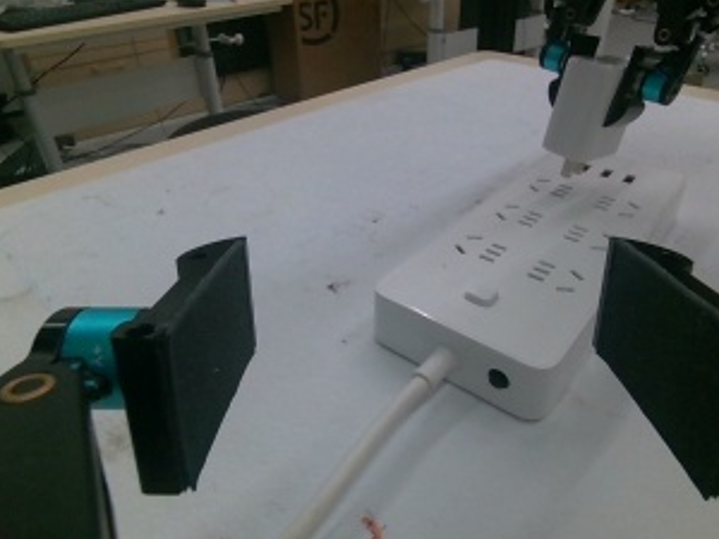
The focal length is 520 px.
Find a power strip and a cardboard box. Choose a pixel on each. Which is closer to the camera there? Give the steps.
Power strip: pixel (492, 295), depth ≈ 22.3 cm
Cardboard box: pixel (324, 32), depth ≈ 259.1 cm
Comparison: 22.3 < 259.1
Closer: power strip
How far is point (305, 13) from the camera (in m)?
2.48
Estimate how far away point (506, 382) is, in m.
0.20
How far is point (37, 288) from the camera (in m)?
0.29
